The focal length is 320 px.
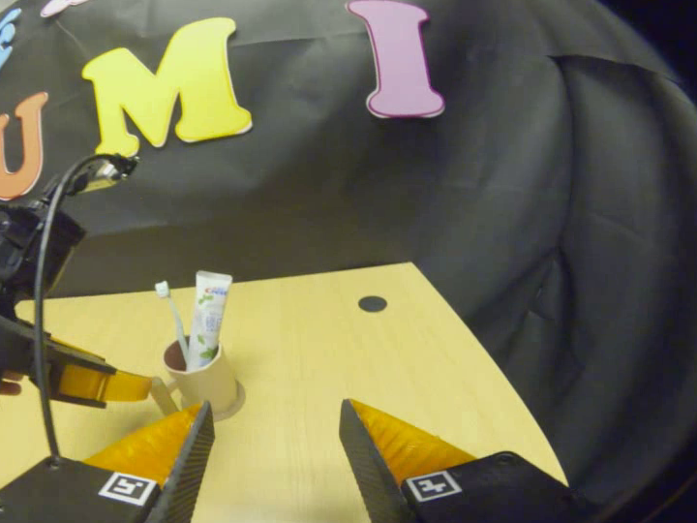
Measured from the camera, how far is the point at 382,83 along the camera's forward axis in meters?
0.513

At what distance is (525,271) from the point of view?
78.9 centimetres

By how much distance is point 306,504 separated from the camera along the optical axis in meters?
0.220

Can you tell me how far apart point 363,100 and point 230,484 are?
2.310 feet

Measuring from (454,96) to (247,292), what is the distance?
653mm

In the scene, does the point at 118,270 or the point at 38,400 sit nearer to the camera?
the point at 38,400

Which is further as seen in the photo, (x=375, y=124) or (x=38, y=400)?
(x=375, y=124)

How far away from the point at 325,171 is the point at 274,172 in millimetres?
98

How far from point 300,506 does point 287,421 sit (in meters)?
0.127

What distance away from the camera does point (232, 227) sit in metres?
0.585

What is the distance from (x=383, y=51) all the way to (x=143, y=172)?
563 mm

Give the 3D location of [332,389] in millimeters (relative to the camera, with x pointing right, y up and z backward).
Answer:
(-14, -191, -375)

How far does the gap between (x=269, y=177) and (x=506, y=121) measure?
0.568 meters

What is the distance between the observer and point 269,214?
589 mm

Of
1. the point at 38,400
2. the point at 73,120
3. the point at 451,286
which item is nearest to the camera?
the point at 38,400

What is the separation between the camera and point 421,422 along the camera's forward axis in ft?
1.049

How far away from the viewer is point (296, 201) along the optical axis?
589mm

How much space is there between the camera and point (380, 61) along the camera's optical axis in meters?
0.493

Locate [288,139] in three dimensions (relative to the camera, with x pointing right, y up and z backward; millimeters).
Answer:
(-101, 259, -528)

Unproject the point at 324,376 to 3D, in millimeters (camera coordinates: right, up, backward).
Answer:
(-27, -179, -398)

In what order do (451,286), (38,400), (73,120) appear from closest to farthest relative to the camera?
(38,400) → (73,120) → (451,286)

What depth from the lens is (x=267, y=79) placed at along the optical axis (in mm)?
470

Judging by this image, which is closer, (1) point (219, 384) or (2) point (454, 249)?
(1) point (219, 384)
